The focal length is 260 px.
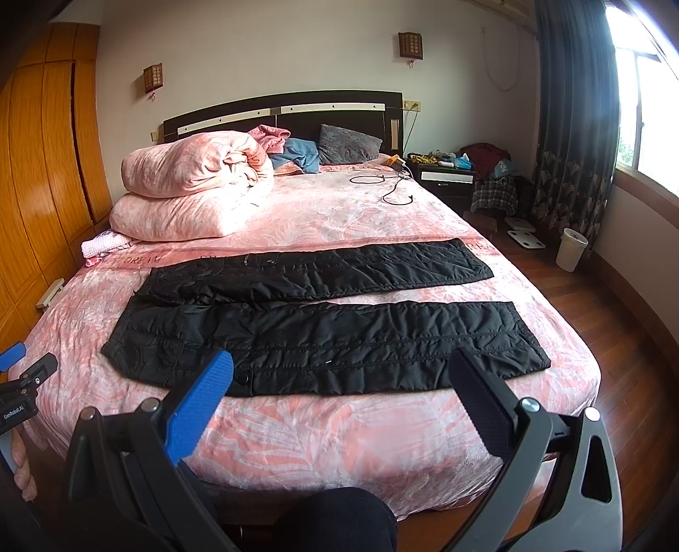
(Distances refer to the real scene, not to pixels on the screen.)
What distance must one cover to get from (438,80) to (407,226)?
1791 mm

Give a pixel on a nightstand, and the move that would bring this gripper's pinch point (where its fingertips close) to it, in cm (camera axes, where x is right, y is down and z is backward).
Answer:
(445, 174), offset (79.6, -82.3, -163.5)

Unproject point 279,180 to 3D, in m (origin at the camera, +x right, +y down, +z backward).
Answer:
(-0.363, -0.575, -1.439)

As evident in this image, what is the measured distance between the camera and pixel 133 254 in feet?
2.545

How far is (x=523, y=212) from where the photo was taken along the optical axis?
214.8 cm

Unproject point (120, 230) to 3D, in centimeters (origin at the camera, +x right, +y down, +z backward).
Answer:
(-95.1, -20.2, -80.4)

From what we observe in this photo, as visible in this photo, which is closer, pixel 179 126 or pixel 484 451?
pixel 484 451

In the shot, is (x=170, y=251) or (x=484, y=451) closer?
(x=484, y=451)

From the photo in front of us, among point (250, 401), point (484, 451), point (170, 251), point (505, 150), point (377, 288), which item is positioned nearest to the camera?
point (484, 451)

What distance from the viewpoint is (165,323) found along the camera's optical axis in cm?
46.5

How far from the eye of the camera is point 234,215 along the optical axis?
888 millimetres

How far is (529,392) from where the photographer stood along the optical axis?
0.329 meters

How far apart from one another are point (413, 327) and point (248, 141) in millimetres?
937

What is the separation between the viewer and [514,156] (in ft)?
6.624

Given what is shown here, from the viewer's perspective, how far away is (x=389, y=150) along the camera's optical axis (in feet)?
6.253

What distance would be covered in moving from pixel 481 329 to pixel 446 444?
24.4cm

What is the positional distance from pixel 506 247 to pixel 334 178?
140.4cm

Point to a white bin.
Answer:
[571,248]

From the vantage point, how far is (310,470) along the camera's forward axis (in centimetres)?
27.3
